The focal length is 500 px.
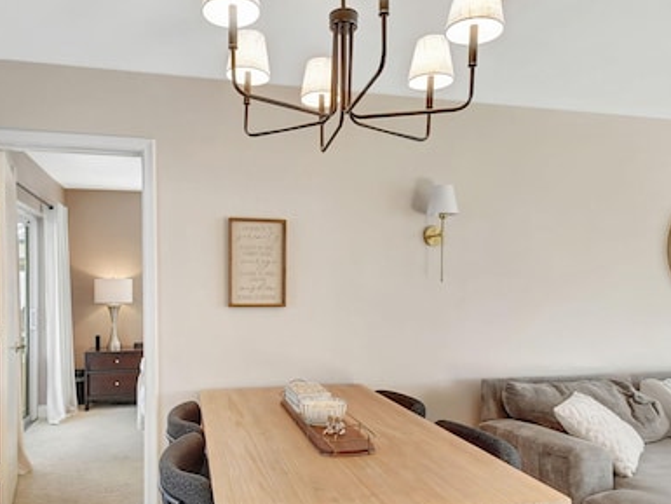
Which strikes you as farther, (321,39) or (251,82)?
(321,39)

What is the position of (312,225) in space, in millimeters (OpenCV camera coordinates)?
(-146, -148, 2941)

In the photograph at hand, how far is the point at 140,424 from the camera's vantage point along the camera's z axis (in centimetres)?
418

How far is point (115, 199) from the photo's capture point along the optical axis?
583cm

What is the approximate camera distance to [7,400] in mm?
2679

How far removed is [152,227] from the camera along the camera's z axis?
2.62 m

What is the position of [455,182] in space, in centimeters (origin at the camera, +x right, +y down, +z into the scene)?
(72, -43, 325)

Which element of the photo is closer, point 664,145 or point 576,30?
point 576,30

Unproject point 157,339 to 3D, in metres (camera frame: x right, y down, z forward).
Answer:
(-0.97, 0.47, 2.61)

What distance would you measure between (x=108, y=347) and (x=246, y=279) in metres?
3.69

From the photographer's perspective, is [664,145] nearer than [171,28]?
No

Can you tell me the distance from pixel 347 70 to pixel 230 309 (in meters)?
1.65

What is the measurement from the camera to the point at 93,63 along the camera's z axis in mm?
2543

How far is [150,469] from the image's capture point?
8.51ft

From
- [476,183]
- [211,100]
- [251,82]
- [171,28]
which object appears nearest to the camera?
[251,82]

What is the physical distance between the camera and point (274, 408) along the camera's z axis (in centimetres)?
224

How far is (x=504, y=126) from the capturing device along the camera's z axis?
3.37 m

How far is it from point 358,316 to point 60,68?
6.91 ft

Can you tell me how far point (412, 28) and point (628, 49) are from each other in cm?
112

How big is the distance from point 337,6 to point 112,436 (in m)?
3.93

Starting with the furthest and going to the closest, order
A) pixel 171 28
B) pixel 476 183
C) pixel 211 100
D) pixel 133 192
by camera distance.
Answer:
pixel 133 192
pixel 476 183
pixel 211 100
pixel 171 28

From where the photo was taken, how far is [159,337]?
262 centimetres

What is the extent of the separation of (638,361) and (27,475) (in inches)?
170
